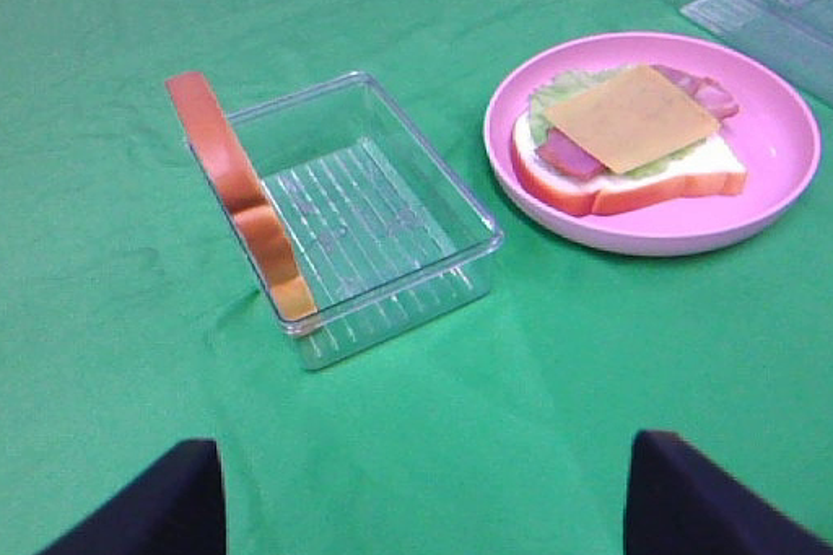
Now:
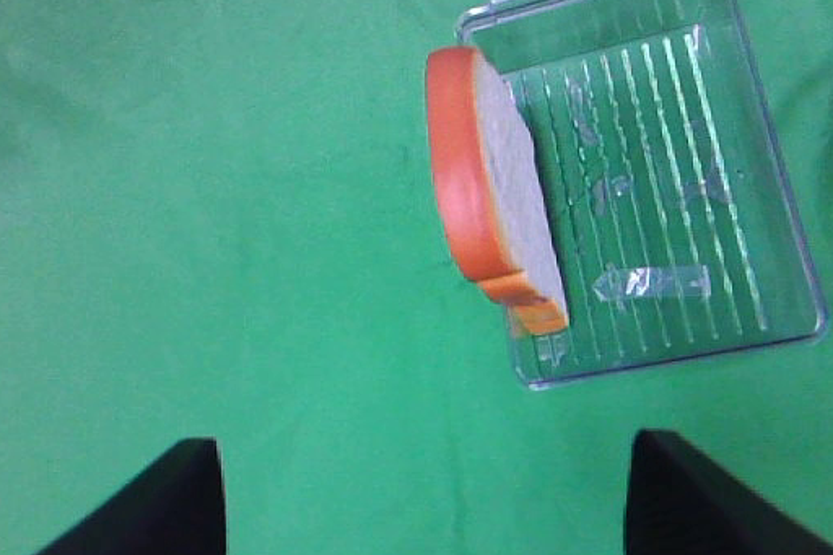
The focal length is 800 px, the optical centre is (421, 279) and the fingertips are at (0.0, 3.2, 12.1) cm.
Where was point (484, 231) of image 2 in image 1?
[239, 170]
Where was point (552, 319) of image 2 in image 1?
[304, 305]
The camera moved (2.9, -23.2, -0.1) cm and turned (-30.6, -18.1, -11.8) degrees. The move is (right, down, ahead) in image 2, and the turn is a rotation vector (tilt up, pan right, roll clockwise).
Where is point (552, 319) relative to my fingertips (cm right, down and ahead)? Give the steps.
Match in image 1: (304, 305)
Lens distortion: small
Corrected for the turn = (304, 305) rotated by (30.6, 18.1, 11.8) degrees = (612, -162)
Shift in y = -162 − 319 = -481 px
Pixels from centre = -162 − 279 = -441 px
Depth = (focal length × move down − pixels from centre × move ahead) / shift = (800 × (-23.2) − (-441) × (-0.1)) / (-481) = (-18560 − 44.1) / (-481) = -18604.1 / (-481) = 38.7 cm
Right of the camera = (x − centre x) × depth / focal length = (552 − 421) × 38.7 / 800 = 6.3 cm
Down from the camera = (y − centre y) × depth / focal length = (319 − 279) × 38.7 / 800 = 1.9 cm
Offset = (right, down, depth) − fingertips = (6.3, 1.9, 38.7) − (0.0, 3.2, 12.1) = (6.3, -1.3, 26.6) cm
Would the fingertips close on that exact spot? no
